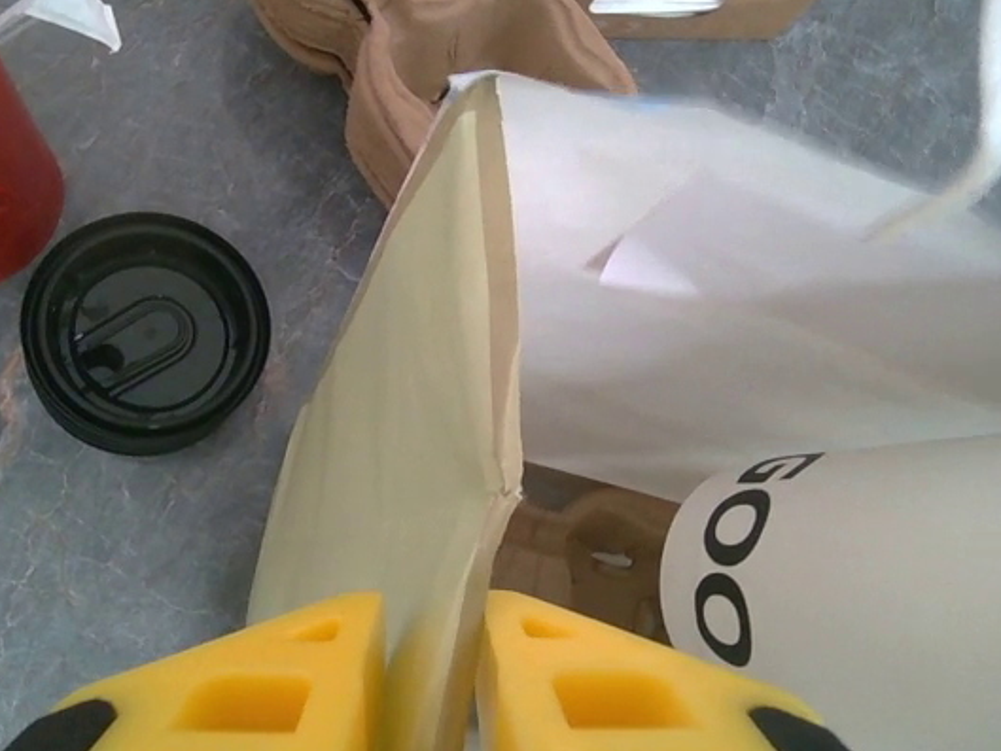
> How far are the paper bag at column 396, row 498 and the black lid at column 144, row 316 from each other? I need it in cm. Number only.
21.7
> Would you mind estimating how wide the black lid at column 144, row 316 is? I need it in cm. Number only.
9.2
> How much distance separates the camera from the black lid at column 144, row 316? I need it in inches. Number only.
11.7
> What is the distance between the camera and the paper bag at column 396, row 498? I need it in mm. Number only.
110
